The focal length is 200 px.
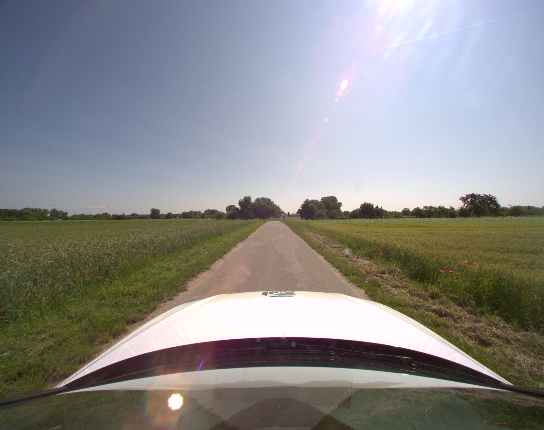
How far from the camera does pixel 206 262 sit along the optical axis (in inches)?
249

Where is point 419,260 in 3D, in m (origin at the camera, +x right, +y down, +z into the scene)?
(3.48, 1.10, 4.92)

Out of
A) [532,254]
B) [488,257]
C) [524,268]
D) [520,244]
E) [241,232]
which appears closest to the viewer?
[524,268]

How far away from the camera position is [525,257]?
5.52m

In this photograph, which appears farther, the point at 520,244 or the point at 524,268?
the point at 520,244

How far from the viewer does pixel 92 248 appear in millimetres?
5695

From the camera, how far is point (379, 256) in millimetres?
6291

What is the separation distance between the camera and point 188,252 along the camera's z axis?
311 inches

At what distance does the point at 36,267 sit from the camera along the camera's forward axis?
3.90 m

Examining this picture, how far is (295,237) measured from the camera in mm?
13193

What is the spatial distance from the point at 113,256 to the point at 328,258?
19.7 feet

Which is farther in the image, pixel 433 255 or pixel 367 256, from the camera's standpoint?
pixel 367 256

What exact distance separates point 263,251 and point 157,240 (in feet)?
13.5

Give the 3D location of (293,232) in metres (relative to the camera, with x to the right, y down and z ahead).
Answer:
(1.58, 1.59, 17.90)

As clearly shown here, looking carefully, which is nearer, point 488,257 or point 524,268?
point 524,268

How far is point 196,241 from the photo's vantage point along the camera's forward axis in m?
9.69

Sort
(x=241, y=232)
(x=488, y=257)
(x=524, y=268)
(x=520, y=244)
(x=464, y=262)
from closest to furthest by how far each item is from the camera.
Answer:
(x=464, y=262) → (x=524, y=268) → (x=488, y=257) → (x=520, y=244) → (x=241, y=232)

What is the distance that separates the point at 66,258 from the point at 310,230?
47.4 ft

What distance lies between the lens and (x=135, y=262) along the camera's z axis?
5.35 metres

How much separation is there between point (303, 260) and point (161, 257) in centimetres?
481

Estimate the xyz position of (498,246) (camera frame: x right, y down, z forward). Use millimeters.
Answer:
(8214, 1178, 7491)

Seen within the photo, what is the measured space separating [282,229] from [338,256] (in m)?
14.0

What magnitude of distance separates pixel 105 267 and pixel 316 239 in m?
8.89
